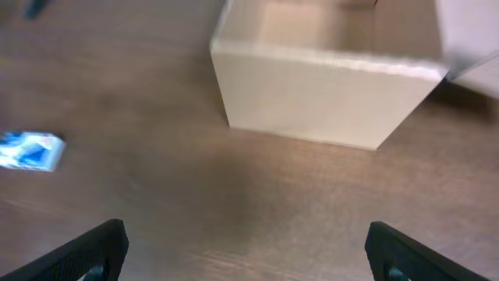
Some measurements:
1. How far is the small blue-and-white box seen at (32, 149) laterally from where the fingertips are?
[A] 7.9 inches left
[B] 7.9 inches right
A
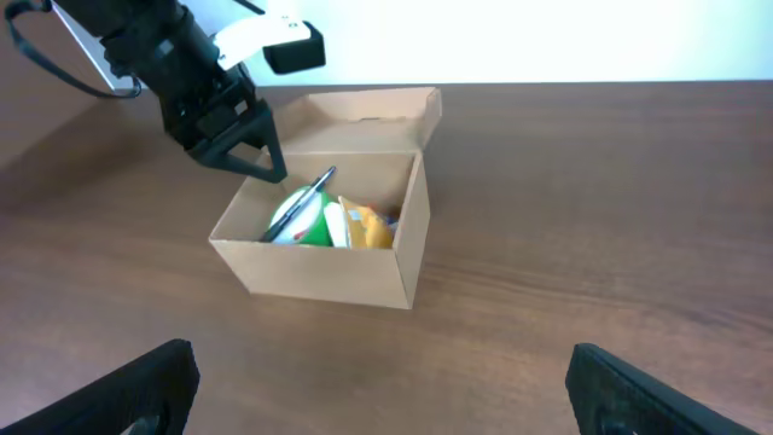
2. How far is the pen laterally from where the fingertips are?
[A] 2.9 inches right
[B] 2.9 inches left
B
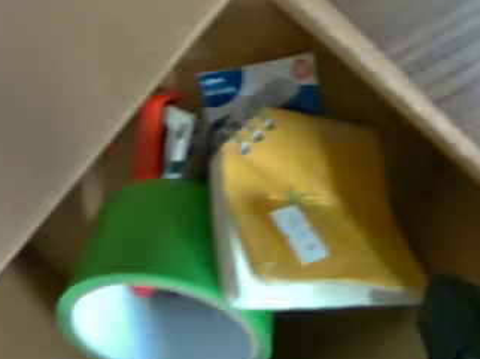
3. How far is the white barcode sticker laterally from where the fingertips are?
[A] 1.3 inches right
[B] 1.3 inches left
A
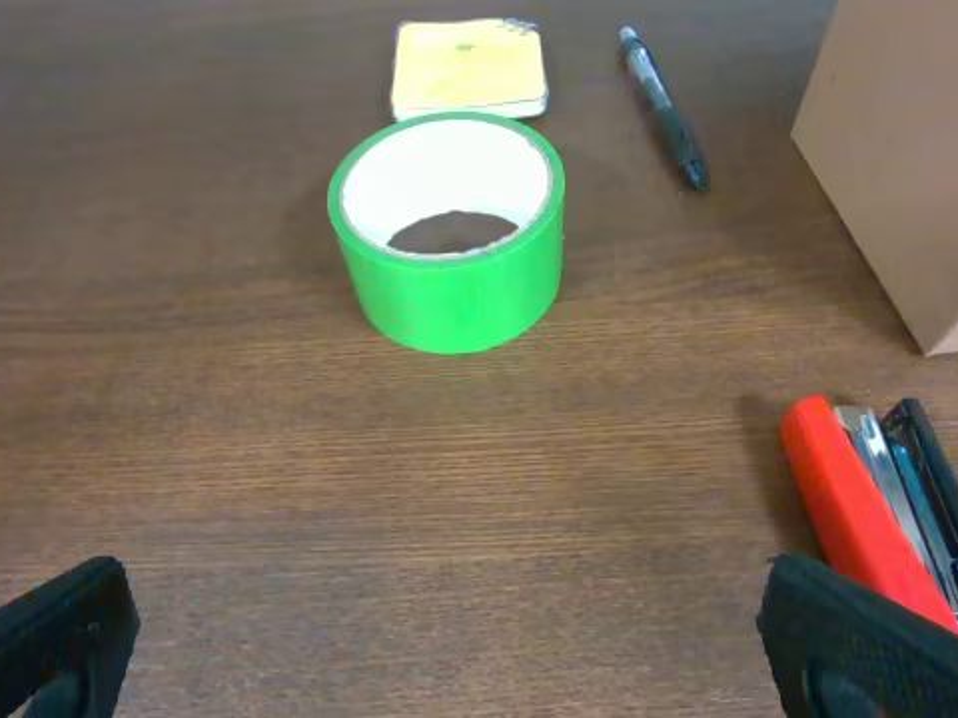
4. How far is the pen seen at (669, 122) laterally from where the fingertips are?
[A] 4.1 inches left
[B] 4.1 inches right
B
